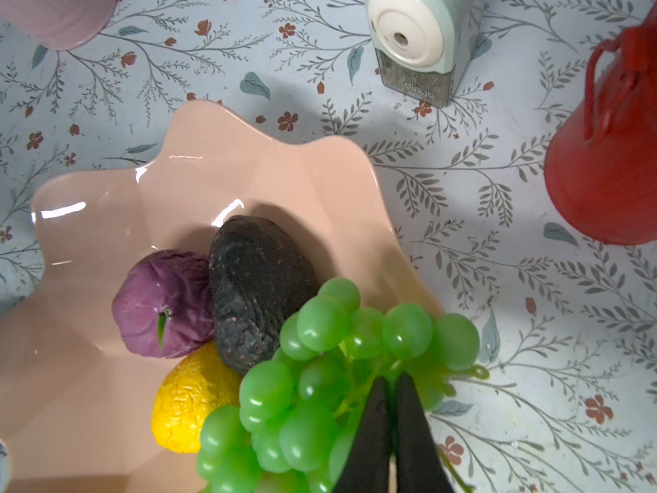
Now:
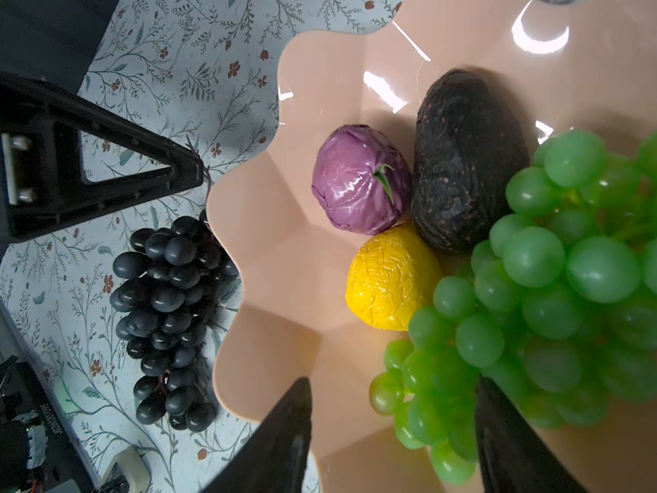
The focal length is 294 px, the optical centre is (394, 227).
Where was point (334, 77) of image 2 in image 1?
[122, 191]
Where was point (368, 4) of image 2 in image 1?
[190, 96]
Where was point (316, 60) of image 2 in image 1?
[97, 177]
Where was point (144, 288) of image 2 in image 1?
out of view
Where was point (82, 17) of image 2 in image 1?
out of view
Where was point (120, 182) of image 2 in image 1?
moved
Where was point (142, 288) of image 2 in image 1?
out of view
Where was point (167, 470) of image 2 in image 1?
out of view
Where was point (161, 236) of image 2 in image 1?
out of view
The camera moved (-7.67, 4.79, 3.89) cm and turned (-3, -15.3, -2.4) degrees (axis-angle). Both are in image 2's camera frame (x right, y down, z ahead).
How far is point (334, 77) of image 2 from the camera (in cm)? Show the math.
Same point in image 1: (122, 191)
Lens distortion: small, but non-square pixels can throw off triangulation
Depth ≈ 17.8 cm
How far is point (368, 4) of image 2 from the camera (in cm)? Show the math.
Same point in image 1: (190, 96)
Lens distortion: small, but non-square pixels can throw off triangulation
Depth ≈ 24.2 cm
